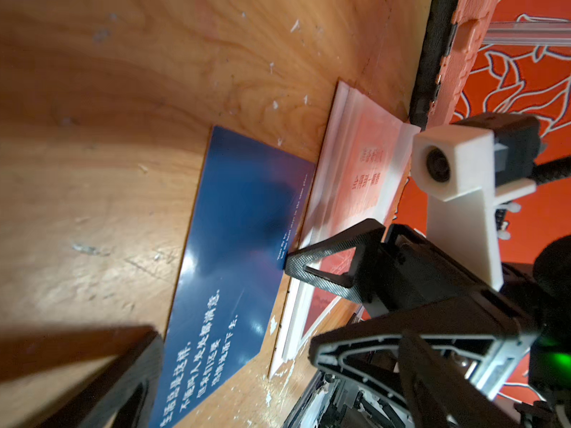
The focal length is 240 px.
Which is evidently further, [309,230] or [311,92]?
[309,230]

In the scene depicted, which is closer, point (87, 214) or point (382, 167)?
point (87, 214)

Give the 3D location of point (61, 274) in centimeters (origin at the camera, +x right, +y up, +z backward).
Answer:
(-5.7, -1.4, -6.0)

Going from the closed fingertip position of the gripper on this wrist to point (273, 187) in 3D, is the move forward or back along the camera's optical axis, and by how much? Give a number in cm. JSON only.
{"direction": "forward", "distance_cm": 3.1}

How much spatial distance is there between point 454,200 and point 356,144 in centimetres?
7.7

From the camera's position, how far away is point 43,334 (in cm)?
6.1

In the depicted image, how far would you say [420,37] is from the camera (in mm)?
291

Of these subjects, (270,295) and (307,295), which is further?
(307,295)

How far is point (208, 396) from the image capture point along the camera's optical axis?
5.72 inches

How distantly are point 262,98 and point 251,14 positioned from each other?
0.027 meters

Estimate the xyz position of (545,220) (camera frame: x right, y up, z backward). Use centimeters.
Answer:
(64.8, -1.4, -61.7)

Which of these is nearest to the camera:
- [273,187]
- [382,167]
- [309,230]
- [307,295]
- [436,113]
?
[273,187]

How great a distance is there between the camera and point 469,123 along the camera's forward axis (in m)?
0.151

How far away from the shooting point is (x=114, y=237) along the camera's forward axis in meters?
0.067

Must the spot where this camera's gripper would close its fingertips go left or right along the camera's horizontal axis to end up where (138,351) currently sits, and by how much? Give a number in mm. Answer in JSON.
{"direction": "left", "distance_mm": 47}

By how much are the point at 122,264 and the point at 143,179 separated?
0.084ft

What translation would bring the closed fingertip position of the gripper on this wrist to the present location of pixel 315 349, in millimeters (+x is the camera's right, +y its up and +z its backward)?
(19, -22, -39)

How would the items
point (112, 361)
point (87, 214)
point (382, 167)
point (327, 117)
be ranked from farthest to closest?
1. point (382, 167)
2. point (327, 117)
3. point (112, 361)
4. point (87, 214)

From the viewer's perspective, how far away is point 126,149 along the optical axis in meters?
0.062

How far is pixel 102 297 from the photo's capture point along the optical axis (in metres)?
0.070

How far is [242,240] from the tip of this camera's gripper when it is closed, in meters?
0.047

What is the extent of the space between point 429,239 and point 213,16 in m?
0.192

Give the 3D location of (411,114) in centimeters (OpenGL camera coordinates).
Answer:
(19.9, 14.8, -38.2)

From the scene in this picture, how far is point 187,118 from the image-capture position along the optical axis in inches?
2.91

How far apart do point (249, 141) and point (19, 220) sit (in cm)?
7.3

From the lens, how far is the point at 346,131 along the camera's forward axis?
17.2cm
